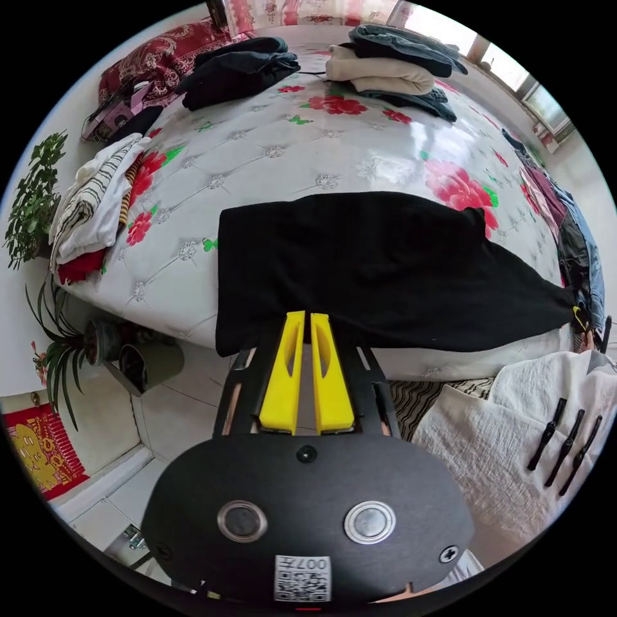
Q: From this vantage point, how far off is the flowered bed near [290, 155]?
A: About 228 mm from the camera.
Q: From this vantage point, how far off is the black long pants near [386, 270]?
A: About 189 mm from the camera.
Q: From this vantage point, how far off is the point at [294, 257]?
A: About 198 mm from the camera.
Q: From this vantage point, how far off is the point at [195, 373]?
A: About 987 mm from the camera.
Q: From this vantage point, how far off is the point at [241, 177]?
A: About 225 mm from the camera.
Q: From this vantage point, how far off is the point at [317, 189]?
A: About 222 mm from the camera.
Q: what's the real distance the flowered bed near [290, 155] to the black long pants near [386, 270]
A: Straight line: 243 mm.
